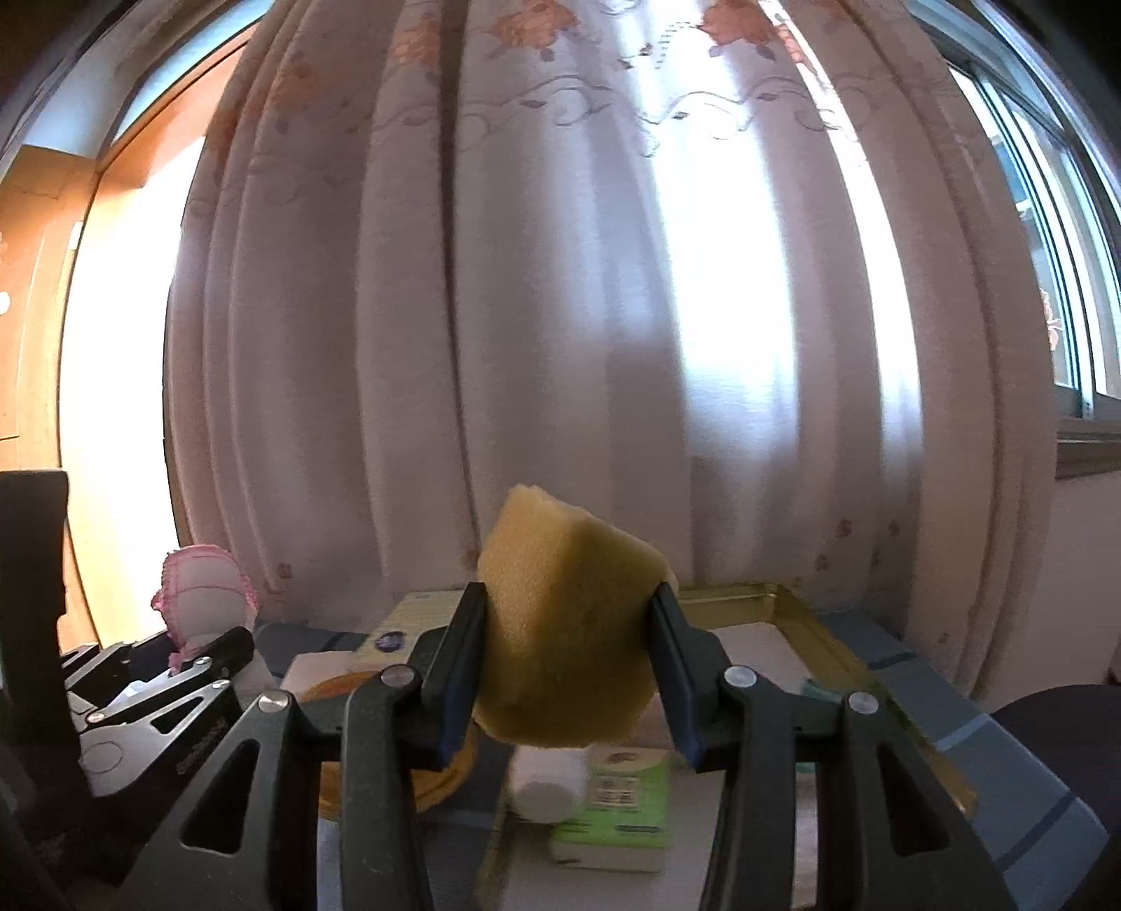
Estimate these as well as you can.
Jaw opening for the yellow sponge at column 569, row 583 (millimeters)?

41 mm.

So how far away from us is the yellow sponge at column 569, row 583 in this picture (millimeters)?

99 mm.

